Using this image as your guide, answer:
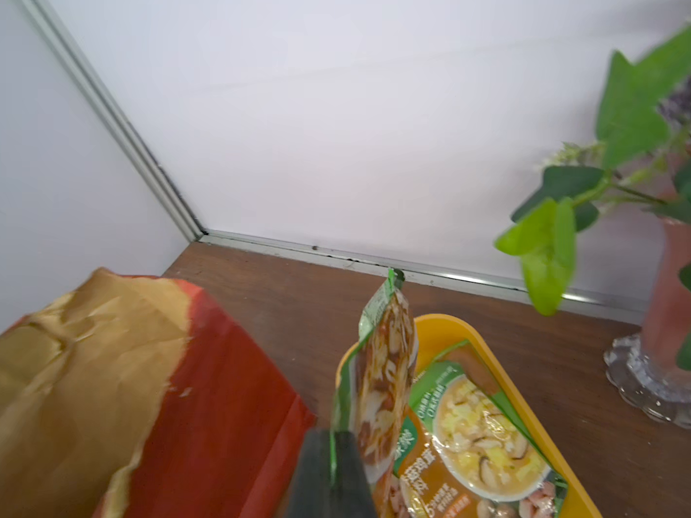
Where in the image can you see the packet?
[386, 378]

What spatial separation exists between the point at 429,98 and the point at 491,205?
5.69 inches

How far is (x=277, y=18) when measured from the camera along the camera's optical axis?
13.66 inches

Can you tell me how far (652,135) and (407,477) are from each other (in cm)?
28.7

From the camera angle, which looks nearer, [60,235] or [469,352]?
[469,352]

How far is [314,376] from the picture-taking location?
0.448m

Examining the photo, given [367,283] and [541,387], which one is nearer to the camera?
[541,387]

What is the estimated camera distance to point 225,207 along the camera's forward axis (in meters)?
0.630

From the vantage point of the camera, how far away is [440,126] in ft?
1.203

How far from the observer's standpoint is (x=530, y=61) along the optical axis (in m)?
0.299

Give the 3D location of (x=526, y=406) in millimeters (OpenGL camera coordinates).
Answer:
(148, -115, -295)

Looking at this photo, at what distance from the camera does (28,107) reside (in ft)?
1.552

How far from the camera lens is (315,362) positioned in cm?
46.1

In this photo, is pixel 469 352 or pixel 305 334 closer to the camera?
pixel 469 352

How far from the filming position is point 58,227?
1.764 feet

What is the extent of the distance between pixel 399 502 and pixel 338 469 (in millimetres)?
277

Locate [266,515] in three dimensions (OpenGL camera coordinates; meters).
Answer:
(-0.081, -0.239, -0.327)

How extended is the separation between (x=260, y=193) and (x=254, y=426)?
0.371m
